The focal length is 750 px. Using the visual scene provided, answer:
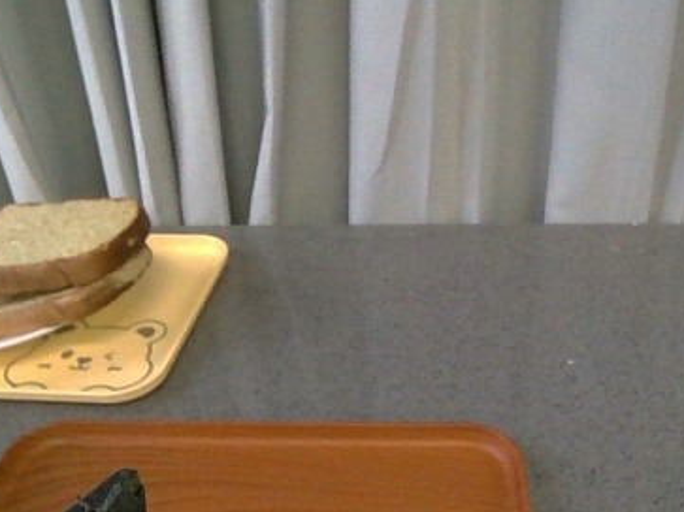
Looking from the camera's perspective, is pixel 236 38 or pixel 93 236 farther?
pixel 236 38

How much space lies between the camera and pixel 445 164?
0.681m

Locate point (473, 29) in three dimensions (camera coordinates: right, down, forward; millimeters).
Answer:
(109, -185, 625)

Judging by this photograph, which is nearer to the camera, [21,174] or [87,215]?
[87,215]

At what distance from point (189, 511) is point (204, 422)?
2.71 inches

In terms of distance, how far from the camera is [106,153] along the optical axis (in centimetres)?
71.1

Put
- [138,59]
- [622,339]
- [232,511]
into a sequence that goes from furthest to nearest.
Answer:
1. [138,59]
2. [622,339]
3. [232,511]

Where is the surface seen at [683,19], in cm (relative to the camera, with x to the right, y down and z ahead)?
(26.6, -18.4, 58.2)

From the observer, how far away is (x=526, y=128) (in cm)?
68.1

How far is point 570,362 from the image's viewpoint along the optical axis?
1.682ft

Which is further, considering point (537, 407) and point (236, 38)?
point (236, 38)

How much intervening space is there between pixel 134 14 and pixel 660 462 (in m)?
0.526

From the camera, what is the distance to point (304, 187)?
0.727m

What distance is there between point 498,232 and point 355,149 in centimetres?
15.2

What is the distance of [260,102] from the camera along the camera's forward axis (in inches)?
27.25

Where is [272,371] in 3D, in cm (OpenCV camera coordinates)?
(-4.8, 8.1, 52.4)

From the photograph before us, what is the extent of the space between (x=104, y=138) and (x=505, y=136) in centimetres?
36.1

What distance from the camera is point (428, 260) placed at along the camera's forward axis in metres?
0.655

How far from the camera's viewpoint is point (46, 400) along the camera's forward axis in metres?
0.512

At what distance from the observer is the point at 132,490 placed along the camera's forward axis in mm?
94

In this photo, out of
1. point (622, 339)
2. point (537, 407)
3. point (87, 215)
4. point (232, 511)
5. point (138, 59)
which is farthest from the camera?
point (138, 59)

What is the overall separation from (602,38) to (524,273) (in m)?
0.197

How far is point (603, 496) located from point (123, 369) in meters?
0.333
